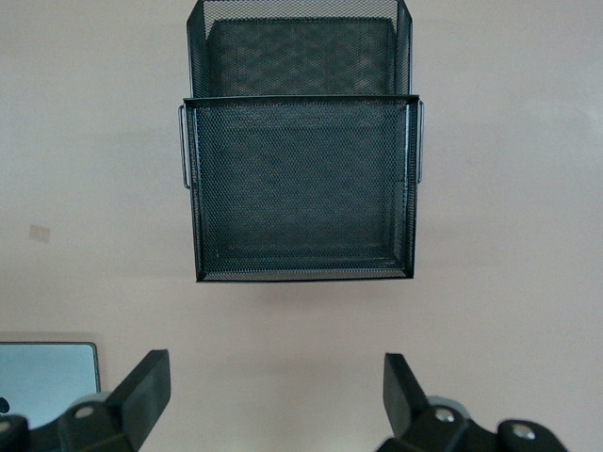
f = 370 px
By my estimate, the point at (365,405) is 60.5 centimetres from the camera.
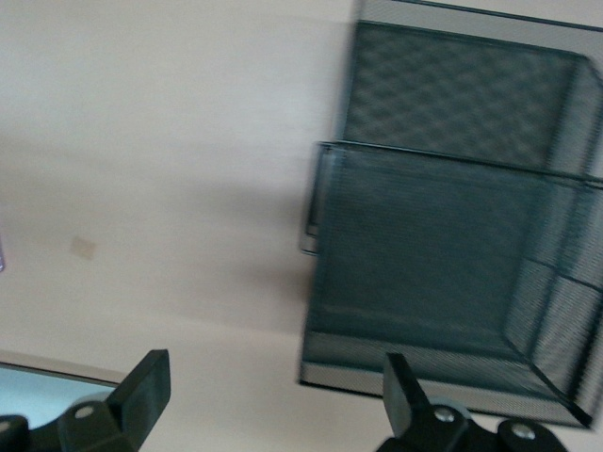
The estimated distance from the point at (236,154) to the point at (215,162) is 2.7 centimetres.
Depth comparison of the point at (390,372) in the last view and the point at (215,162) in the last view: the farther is the point at (215,162) in the last view.
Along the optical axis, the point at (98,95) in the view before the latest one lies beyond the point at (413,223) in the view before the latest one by 10.1 centimetres.
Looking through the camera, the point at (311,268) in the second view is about 44.0 centimetres away.
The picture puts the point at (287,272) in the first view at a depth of 42.4 centimetres.
